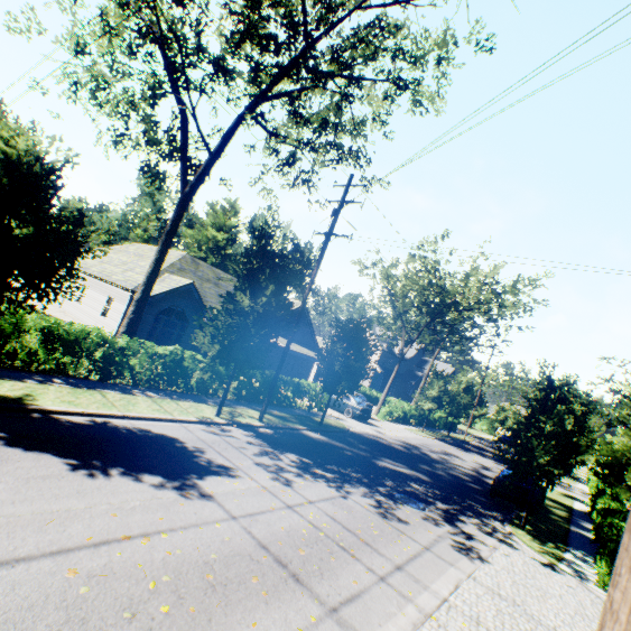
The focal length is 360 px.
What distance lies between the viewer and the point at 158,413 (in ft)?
39.5

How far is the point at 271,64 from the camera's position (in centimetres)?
1748

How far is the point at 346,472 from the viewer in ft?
42.9

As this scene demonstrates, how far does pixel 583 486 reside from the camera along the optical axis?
36.1 m

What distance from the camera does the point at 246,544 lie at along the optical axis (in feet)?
21.6

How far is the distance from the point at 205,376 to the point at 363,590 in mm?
9371

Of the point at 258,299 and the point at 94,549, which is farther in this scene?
the point at 258,299

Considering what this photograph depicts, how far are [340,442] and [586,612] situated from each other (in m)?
10.8

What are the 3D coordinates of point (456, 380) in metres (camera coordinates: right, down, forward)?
(15.72, 7.34, 39.02)

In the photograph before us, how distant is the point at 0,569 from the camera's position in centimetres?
444

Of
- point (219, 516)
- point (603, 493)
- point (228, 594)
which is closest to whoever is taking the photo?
point (228, 594)

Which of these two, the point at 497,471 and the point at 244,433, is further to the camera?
the point at 497,471

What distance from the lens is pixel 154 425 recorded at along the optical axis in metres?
11.1

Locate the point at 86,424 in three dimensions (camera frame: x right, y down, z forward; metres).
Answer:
(-5.93, 2.86, 9.51)

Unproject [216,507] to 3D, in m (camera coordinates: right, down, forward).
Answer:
(-2.07, 4.07, 7.55)

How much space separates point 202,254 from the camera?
212 feet

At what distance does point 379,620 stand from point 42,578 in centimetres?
491

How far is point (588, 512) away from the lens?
20.8 metres

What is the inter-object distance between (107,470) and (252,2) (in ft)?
58.2

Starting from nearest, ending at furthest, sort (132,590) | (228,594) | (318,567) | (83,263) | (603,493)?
(132,590), (228,594), (318,567), (603,493), (83,263)

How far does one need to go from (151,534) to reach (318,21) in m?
18.8

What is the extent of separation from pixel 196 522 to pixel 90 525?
69.7 inches

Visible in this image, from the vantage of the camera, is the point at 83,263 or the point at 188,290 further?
the point at 83,263
